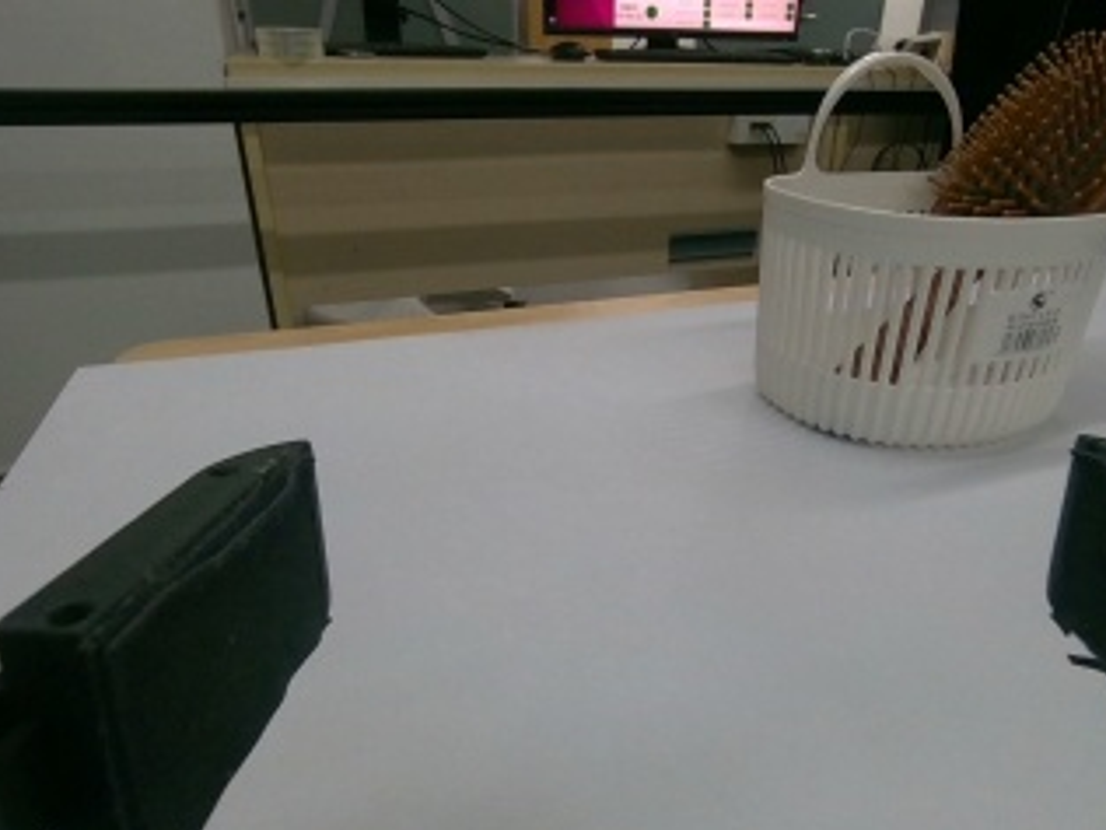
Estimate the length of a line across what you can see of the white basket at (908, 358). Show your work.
Physical size ≈ 14.8 cm
Edges: (763, 203), (1088, 324)
Apparent size = √((1088 - 763)² + (324 - 203)²) = 347 px
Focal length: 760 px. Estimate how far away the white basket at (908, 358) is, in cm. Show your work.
Distance = focal length × physical size / apparent size = 760 × 14.8 / 347 = 32.4 cm
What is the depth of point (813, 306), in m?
0.32
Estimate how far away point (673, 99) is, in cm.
117.8
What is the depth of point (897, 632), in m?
0.23
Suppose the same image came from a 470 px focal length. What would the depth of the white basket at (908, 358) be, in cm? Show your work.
Distance = focal length × physical size / apparent size = 470 × 14.8 / 347 = 20.0 cm
